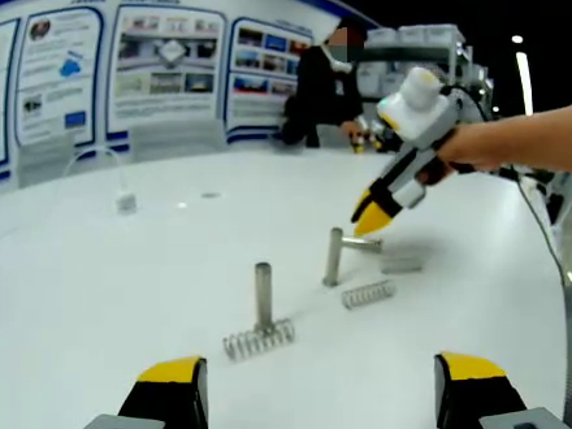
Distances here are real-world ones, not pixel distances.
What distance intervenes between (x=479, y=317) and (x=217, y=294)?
253mm

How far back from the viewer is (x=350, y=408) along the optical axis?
0.439 ft

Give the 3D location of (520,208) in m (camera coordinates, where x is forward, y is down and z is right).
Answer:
(0.627, -0.031, 0.721)

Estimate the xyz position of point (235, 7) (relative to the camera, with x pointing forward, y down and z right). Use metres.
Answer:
(1.914, -1.838, -0.498)

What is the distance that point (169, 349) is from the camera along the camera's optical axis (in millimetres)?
174

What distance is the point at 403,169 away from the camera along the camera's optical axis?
313 millimetres

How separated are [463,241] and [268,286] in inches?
13.91

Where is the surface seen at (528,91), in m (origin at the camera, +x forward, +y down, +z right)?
(2.554, -1.913, 3.454)

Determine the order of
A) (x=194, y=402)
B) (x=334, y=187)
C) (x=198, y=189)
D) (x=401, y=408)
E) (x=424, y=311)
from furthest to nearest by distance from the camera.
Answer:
1. (x=334, y=187)
2. (x=198, y=189)
3. (x=424, y=311)
4. (x=401, y=408)
5. (x=194, y=402)

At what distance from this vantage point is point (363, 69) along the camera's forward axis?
2.76 m

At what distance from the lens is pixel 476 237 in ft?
1.30

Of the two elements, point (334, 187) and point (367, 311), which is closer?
point (367, 311)

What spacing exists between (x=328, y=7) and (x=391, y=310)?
10.952 ft

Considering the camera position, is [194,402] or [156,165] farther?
[156,165]

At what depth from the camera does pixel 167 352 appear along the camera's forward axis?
17.0 centimetres

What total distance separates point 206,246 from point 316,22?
3.04m

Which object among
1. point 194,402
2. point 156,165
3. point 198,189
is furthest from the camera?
point 156,165

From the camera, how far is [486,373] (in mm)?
68

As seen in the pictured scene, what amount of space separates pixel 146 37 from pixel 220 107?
3.022 ft

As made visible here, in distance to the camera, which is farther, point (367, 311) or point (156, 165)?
point (156, 165)

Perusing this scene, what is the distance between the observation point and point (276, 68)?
240.5cm

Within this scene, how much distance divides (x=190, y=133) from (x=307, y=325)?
3.497 ft

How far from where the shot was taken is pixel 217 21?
188.3cm
